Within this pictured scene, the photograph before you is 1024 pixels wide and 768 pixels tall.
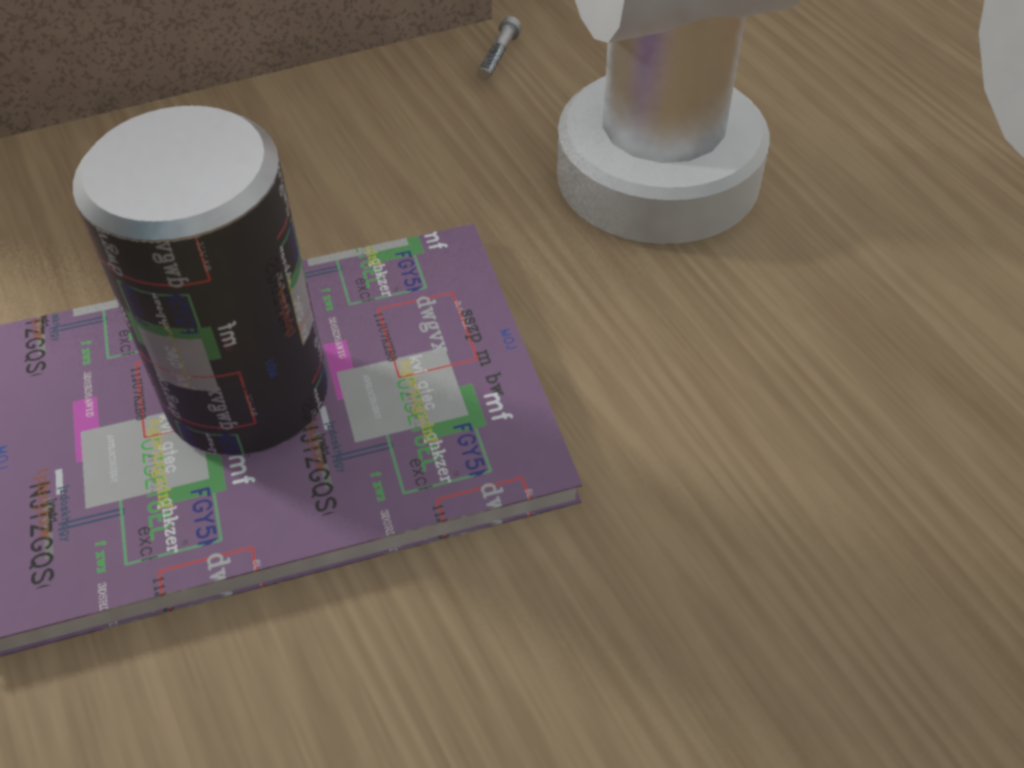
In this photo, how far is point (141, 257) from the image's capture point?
34.0 centimetres

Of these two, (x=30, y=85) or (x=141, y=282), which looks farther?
(x=30, y=85)

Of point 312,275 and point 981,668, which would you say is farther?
point 312,275

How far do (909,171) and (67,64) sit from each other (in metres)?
0.434

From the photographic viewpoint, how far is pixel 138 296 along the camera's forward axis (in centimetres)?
35.7

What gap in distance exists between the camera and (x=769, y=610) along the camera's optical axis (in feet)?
1.298

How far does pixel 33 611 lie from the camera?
0.385 metres

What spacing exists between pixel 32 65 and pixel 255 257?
0.927 ft

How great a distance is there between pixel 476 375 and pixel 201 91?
26.7 centimetres

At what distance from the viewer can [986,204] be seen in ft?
1.750

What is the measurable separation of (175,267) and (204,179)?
3.0 centimetres

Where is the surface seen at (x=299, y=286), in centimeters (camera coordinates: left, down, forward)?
(7.6, -3.5, 38.9)

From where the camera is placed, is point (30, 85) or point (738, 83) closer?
point (30, 85)

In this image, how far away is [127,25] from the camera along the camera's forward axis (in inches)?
21.96

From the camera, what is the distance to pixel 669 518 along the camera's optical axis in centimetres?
42.1

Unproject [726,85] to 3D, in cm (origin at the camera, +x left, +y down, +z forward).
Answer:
(-9.5, -13.3, 48.3)

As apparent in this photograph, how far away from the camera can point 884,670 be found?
0.380 metres
